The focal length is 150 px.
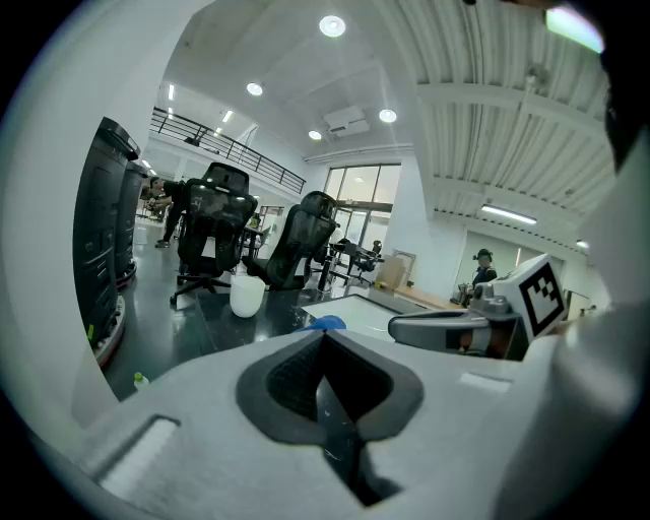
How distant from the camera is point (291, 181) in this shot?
5.776m

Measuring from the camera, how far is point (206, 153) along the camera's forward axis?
3474 millimetres

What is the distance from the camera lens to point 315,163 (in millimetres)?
6017

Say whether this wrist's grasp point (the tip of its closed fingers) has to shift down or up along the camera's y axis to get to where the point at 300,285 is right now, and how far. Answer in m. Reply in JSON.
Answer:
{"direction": "down", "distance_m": 0.180}

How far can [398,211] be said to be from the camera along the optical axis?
4.461 meters

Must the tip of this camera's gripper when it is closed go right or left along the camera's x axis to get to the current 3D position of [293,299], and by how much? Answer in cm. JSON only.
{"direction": "left", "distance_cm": 12.0}

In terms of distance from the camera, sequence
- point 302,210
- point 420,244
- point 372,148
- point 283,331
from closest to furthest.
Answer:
point 283,331 < point 302,210 < point 420,244 < point 372,148

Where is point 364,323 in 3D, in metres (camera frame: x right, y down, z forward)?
(0.135, 0.225, 0.494)

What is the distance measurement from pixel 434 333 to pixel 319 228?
110.1cm

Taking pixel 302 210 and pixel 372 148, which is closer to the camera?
pixel 302 210

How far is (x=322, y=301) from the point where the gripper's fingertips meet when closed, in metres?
0.500

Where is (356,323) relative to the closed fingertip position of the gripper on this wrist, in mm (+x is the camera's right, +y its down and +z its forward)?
(99, 165, 371)

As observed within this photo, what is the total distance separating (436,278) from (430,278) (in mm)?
175

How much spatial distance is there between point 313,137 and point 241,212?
586.7cm

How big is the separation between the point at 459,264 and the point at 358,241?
3.393 m

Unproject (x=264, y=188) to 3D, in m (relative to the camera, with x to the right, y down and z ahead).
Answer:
(-2.203, -2.552, 5.112)

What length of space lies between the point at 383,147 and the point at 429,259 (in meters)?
3.939

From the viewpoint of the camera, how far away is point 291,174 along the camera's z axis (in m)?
5.623

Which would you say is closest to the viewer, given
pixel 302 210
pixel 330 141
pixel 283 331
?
pixel 283 331

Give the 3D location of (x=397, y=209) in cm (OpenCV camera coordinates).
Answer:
(230.6, -153.5, 447.4)

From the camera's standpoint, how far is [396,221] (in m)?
4.487

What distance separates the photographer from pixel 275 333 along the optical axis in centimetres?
30.6

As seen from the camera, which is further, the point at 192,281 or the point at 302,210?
the point at 192,281

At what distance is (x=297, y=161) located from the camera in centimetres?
579.9

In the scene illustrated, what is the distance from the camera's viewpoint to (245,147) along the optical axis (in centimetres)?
438.9

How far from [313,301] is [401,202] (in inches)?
195.57
